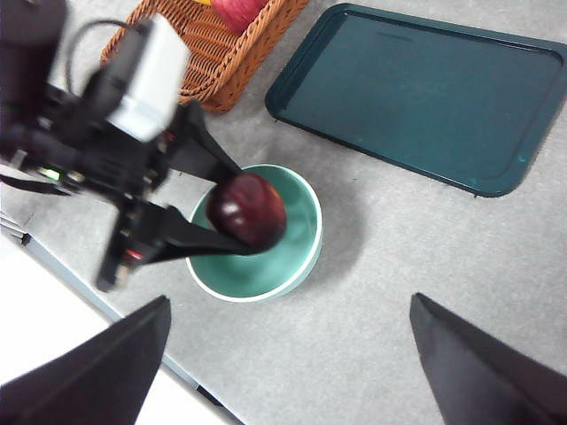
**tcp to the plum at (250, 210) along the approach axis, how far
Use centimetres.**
16.4 cm.

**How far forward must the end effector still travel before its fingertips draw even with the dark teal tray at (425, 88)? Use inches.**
11.7 in.

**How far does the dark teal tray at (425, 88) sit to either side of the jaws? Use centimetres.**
13.0 cm to the right.

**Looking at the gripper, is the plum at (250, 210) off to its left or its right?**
Left.

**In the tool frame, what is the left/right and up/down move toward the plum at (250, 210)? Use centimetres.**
3.0 cm to the left and 3.1 cm down.

